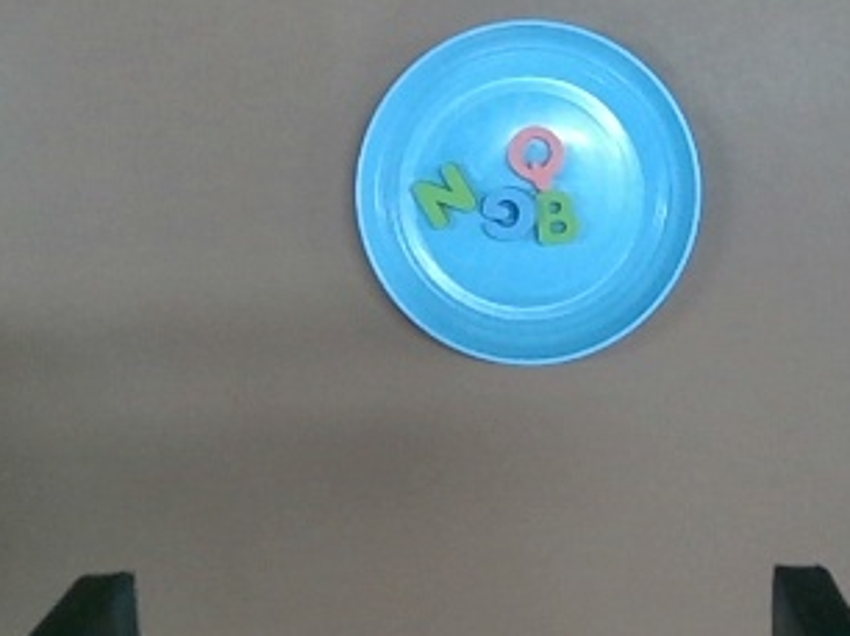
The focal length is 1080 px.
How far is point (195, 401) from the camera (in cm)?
64.6
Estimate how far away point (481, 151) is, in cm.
63.2
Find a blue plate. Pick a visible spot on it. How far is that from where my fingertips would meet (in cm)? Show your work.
Where the fingertips would meet: at (455, 587), depth ≈ 16.4 cm
Blue plate: at (468, 290), depth ≈ 63.3 cm
Forward = object depth - fingertip depth = 63.3 - 16.4 = 46.9 cm
Right of the fingertips ≈ -2.3 cm
Down from the fingertips ≈ -0.4 cm
Distance = √(forward² + right² + down²) = √(46.9² + (-2.3)² + (-0.4)²) = 47.0 cm
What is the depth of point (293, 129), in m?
0.640
